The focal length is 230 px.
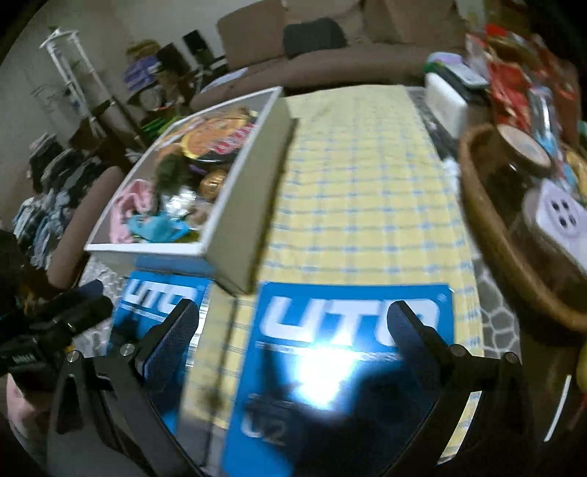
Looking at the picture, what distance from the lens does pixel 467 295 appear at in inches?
7.13

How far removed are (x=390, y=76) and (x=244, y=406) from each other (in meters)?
1.197

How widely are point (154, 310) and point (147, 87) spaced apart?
2.078m

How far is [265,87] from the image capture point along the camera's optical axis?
97.6cm

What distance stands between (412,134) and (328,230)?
26.6cm

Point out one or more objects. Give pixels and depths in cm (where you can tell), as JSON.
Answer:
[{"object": "yellow checked cloth", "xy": [367, 183], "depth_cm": 31.5}, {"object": "wicker basket", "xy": [492, 235]}, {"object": "white container", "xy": [447, 98], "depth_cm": 26.6}]

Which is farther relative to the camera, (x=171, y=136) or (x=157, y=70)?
(x=157, y=70)

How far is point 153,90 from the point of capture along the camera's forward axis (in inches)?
53.34

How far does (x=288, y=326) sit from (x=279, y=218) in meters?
0.178

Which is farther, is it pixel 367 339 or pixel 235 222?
pixel 235 222

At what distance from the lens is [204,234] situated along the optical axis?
0.665 feet

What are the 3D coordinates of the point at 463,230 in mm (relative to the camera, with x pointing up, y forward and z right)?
(7, 219, 210)

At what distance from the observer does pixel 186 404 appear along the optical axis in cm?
15.6

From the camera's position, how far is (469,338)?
158 millimetres

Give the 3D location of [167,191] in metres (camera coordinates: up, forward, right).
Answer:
(0.072, 0.320, -0.199)

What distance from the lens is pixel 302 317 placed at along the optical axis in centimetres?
17.4

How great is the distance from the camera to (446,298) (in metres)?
0.145

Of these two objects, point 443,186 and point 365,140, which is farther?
point 365,140
